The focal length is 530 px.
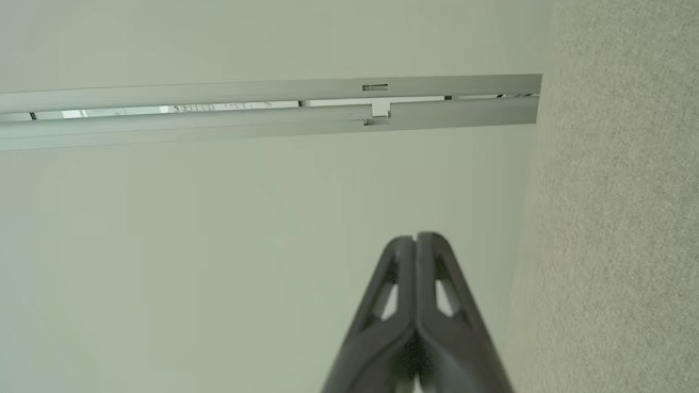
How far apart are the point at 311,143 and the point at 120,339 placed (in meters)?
0.483

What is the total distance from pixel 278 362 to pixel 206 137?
0.451 meters

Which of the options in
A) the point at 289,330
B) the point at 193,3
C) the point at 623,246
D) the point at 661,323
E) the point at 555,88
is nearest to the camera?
the point at 661,323

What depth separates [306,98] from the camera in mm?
719

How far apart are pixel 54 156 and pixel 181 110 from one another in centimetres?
18.5

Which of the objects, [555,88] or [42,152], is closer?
[555,88]

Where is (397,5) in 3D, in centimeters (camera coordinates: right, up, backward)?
(6.4, 24.0, -66.6)

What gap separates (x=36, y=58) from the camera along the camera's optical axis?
68.7 centimetres

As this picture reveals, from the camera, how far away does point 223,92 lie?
70.4cm

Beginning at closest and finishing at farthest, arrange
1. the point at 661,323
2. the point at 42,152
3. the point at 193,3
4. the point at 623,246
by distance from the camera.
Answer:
the point at 661,323, the point at 623,246, the point at 193,3, the point at 42,152

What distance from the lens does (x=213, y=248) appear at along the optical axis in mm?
827

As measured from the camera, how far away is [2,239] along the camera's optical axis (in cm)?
80.6

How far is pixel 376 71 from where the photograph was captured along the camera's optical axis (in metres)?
0.711

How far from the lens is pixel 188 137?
2.383 feet

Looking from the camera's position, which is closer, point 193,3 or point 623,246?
point 623,246

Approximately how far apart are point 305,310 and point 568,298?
2.083 ft

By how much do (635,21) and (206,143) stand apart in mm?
601

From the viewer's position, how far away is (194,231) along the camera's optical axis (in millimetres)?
808

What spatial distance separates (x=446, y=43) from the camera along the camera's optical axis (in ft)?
2.270

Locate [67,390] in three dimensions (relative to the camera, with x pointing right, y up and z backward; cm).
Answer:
(-49.4, -34.4, -97.0)

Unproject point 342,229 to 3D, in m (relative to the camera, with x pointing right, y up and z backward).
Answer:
(-0.006, -0.052, -0.823)

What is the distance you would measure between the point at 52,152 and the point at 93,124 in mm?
78
